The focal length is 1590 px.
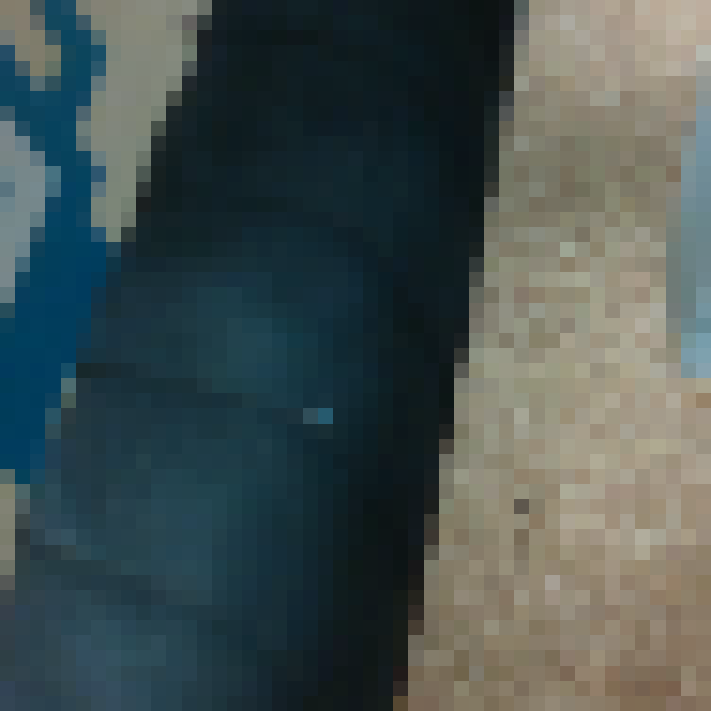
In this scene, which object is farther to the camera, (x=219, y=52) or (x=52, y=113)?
(x=52, y=113)

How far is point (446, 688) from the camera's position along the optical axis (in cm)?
27.8

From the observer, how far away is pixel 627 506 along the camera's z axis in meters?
0.283

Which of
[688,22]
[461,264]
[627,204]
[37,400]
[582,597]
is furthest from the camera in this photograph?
[688,22]

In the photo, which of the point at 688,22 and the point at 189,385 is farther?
the point at 688,22

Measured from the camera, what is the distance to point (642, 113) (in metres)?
0.332

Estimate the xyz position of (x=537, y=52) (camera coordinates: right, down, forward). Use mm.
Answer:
(41, -68, 354)

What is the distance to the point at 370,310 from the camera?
4.93 inches

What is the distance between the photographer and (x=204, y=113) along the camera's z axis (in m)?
0.137

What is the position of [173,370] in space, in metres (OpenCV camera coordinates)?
(-0.014, 0.001, 0.120)

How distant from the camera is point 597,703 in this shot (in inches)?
10.46

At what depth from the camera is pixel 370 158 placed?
0.434ft

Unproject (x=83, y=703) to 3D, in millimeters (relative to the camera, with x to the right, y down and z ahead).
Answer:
(-18, 23, 108)

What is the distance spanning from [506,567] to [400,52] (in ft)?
0.532

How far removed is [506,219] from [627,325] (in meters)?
0.040

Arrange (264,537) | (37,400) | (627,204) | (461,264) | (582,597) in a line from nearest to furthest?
1. (264,537)
2. (461,264)
3. (37,400)
4. (582,597)
5. (627,204)

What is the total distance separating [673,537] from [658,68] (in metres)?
0.111

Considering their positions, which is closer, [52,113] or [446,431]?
[446,431]

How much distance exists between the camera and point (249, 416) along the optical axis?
0.385ft

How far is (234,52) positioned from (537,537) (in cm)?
16.4

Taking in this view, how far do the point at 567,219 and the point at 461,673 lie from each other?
98 millimetres

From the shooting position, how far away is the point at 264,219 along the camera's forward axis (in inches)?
5.01

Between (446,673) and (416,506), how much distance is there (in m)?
0.161
